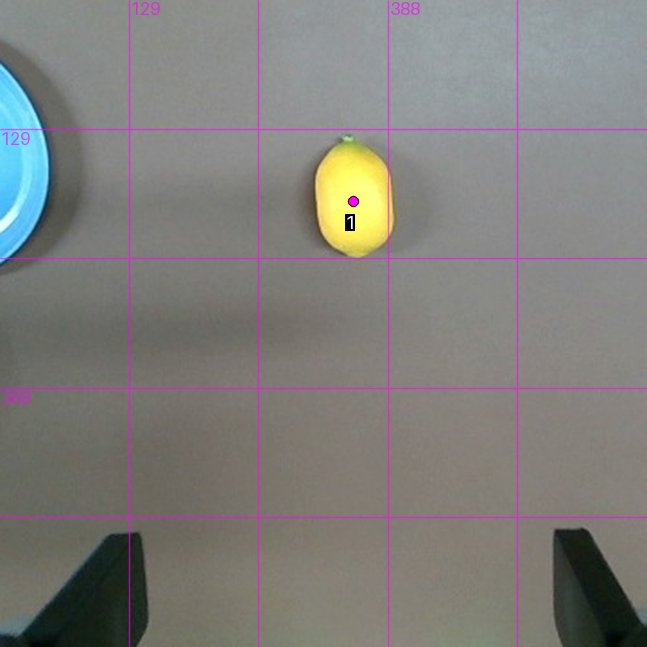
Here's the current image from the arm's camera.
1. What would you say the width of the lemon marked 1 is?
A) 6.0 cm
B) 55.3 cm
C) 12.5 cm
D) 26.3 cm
A
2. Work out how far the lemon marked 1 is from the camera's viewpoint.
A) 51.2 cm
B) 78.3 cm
A
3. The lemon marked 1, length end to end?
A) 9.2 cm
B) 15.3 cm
A
